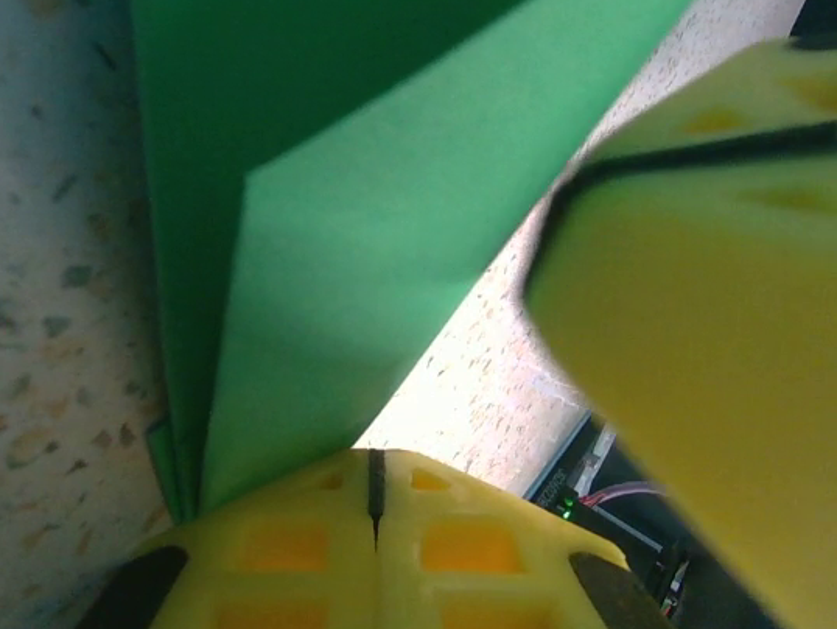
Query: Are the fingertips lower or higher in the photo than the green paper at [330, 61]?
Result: lower
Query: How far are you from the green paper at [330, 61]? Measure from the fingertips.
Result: 7.3 centimetres
